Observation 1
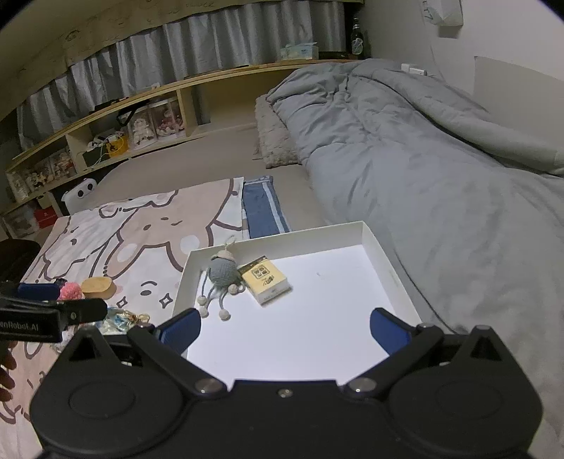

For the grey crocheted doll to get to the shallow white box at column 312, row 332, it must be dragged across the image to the right.
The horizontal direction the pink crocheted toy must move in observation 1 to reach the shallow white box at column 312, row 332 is right.
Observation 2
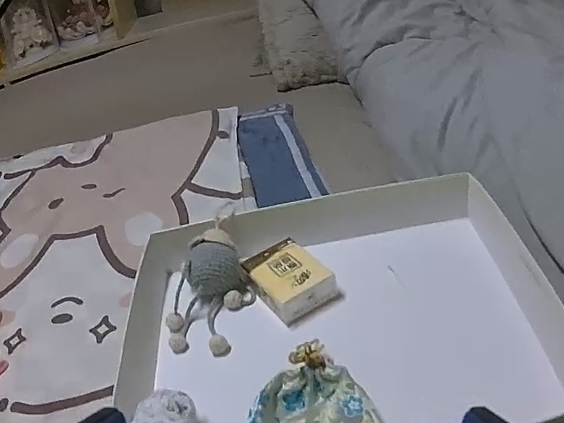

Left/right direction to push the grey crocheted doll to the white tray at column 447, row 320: right.
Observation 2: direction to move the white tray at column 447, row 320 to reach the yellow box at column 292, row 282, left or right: left
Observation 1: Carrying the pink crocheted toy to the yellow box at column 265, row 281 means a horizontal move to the right in the frame.
